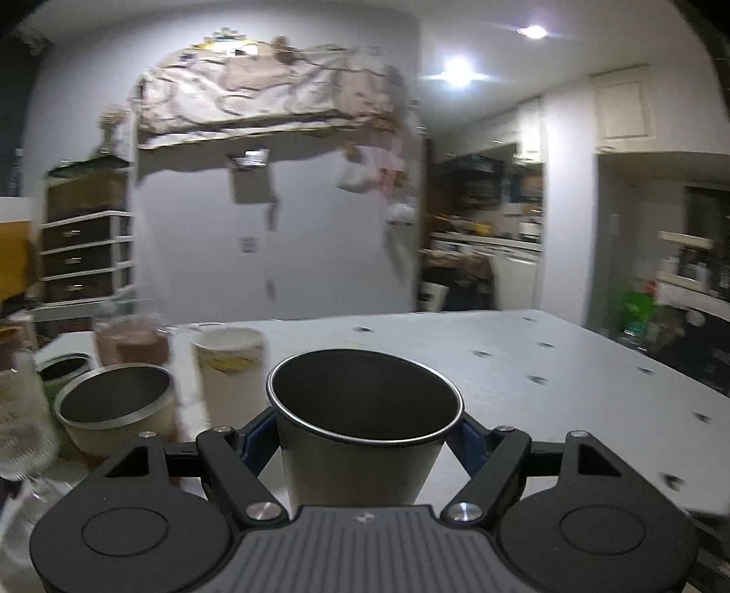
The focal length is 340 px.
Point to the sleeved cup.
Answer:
(119, 410)

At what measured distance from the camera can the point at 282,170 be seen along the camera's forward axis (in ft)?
3.75

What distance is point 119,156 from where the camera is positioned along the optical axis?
0.93m

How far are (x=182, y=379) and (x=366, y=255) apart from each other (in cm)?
101.9

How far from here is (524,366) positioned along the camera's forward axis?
496 millimetres

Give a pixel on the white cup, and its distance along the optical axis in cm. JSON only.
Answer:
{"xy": [227, 370], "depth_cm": 25.3}

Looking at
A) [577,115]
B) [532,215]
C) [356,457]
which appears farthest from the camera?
[532,215]

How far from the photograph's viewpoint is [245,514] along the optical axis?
6.1 centimetres

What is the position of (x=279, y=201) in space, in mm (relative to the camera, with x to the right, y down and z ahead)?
(-316, -494, 1181)

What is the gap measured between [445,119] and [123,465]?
3.28 meters

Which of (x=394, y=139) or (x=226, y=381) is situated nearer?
(x=226, y=381)

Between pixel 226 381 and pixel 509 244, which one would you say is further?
pixel 509 244

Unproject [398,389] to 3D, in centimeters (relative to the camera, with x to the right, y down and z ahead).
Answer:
(1.7, 2.7, 16.4)

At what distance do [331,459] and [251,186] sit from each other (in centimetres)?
124.8

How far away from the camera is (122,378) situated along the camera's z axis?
192 mm

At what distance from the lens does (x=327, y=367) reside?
16.5 cm

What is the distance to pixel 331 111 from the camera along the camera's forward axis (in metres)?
1.08

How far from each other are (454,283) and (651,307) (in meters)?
1.25

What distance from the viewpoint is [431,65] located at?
1.61 metres
